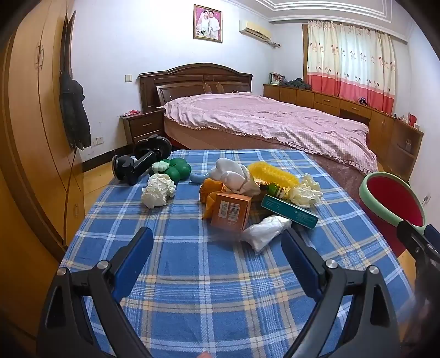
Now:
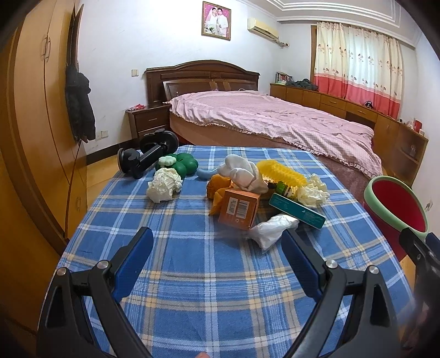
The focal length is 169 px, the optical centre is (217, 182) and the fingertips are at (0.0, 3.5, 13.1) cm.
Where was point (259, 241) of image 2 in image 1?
[252, 243]
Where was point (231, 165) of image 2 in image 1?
[222, 169]
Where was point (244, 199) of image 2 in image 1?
[235, 202]
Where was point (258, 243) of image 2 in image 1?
[251, 244]
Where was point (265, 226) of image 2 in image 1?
[258, 228]
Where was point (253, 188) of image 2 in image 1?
[245, 191]
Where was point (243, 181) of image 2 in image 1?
[234, 184]
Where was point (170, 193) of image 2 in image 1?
[163, 198]
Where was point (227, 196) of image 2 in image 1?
[219, 199]
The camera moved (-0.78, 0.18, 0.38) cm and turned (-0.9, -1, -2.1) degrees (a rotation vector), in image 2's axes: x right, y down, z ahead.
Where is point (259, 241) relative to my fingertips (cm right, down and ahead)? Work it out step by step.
Match in image 1: (252, 243)
Lens distortion: small
With the camera's turn undone = (252, 243) rotated by (0.9, 1, 2.1) degrees = (253, 242)
Shift in x = 253 - 259 = -6 px, too small to triangulate
Depth ≈ 20.3 cm
Right of the camera ≈ 5.3 cm
Down from the camera ≈ 7.6 cm
From the fingertips = (right, down, depth) - fingertips = (5.3, 7.6, 20.3) - (0.0, 3.5, 13.1) = (5.3, 4.1, 7.2) cm
Would closing now pinch that exact spot? no
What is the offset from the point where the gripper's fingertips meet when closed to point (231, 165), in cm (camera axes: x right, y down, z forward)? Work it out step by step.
Match in image 1: (222, 169)
Lens distortion: small
With the camera's turn undone = (222, 169) rotated by (0.9, 1, 2.1) degrees = (225, 167)
Shift in x = 225 - 231 = -6 px, too small to triangulate
Depth ≈ 24.1 cm
Right of the camera = (x - centre x) × depth / focal length = (231 - 217) × 24.1 / 169 = 2.0 cm
Down from the camera = (y - centre y) × depth / focal length = (165 - 182) × 24.1 / 169 = -2.4 cm
From the fingertips = (right, down, depth) - fingertips = (2.0, -2.4, 24.1) - (0.0, 3.5, 13.1) = (2.0, -5.9, 11.0) cm
Would closing now pinch that exact spot? no
